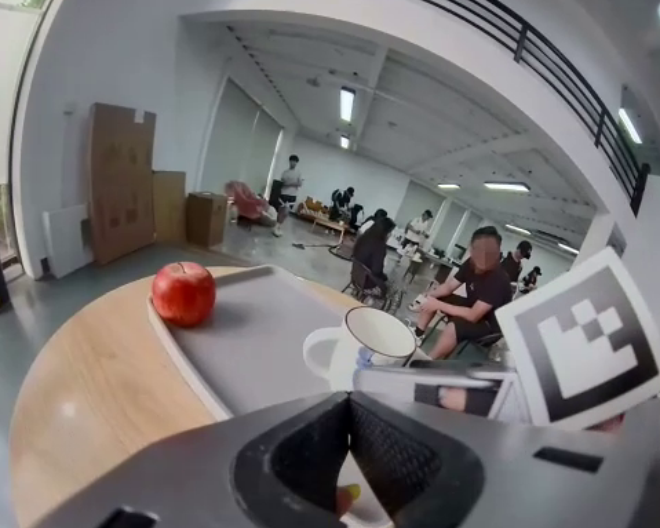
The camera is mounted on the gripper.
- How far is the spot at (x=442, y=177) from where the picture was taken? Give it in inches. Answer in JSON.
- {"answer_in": 199}
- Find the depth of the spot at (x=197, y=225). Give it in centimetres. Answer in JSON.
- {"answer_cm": 272}
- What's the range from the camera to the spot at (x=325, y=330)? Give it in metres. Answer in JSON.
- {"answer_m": 0.19}
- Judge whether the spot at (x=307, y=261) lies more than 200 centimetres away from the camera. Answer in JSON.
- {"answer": true}
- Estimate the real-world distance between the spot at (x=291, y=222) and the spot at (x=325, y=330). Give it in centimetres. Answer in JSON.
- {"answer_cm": 571}
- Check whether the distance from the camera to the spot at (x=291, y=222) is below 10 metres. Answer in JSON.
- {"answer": true}
